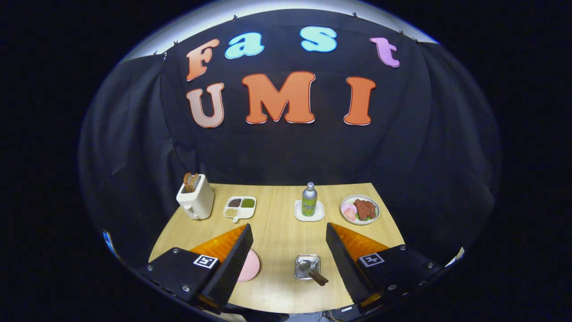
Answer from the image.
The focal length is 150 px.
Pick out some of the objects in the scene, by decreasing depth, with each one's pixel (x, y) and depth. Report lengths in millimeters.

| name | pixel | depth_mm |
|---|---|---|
| orange letter | [194, 96] | 650 |
| white divided dish | [242, 213] | 623 |
| orange letter | [295, 92] | 618 |
| white divided dish | [318, 214] | 610 |
| brown meat | [365, 209] | 570 |
| orange letter | [361, 87] | 567 |
| green silver bottle | [309, 195] | 537 |
| pink plate | [251, 266] | 382 |

